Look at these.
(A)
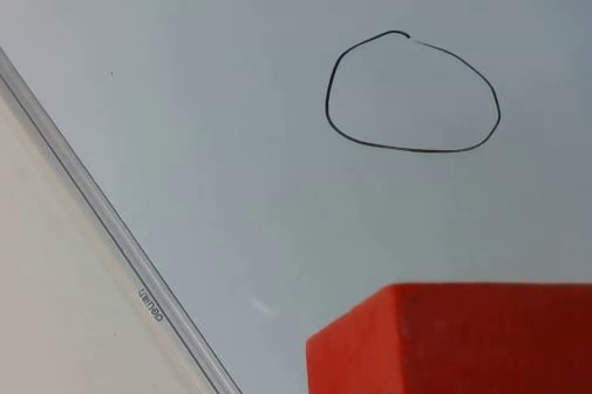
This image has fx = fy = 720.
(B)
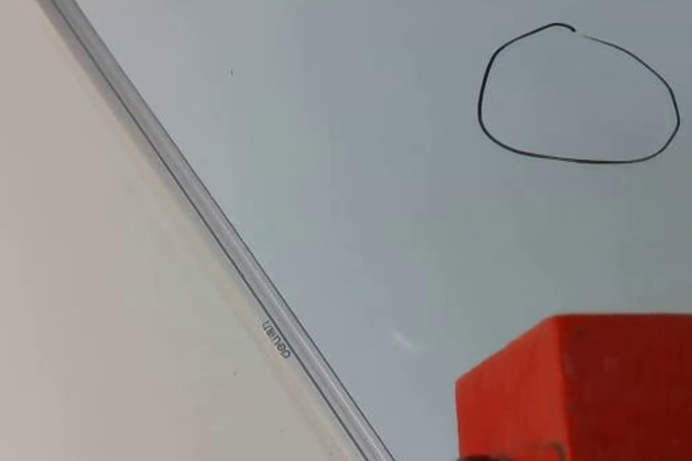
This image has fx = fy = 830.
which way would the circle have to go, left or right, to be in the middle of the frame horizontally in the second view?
left
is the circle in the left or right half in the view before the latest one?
right
